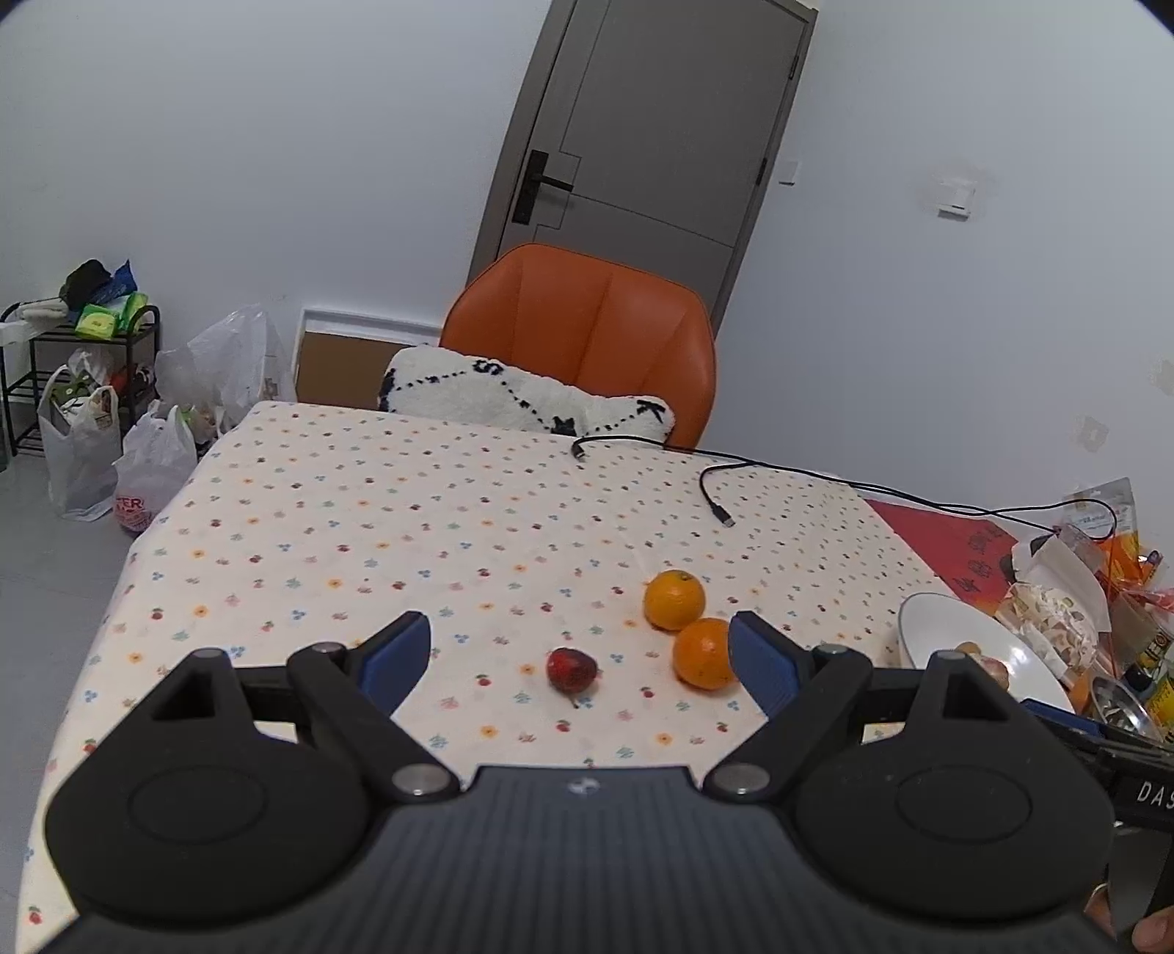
lens-to-worktop at 381,514 distance	0.360 m
the small dark red strawberry at 571,670 grasp width	0.028 m
the orange padded chair at 587,329 vs the small dark red strawberry at 571,670 closest	the small dark red strawberry
the round white ceramic plate at 945,624–the small dark red strawberry at 571,670 distance	0.345 m
the orange padded chair at 587,329–the worktop at 381,514 distance	0.695 m
